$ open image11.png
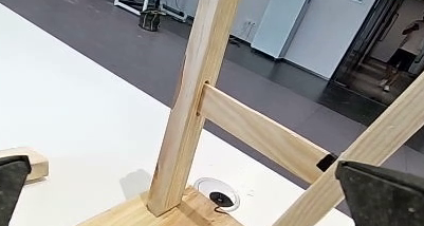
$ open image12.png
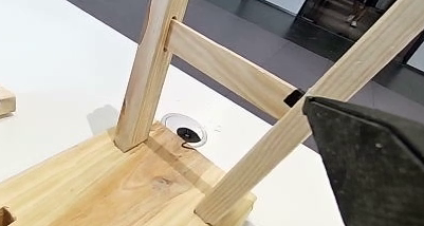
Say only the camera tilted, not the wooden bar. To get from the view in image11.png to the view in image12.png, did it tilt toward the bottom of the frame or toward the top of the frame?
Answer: Toward the bottom of the frame
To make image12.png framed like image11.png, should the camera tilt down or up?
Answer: Up
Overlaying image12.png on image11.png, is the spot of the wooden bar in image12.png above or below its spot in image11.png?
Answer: Above
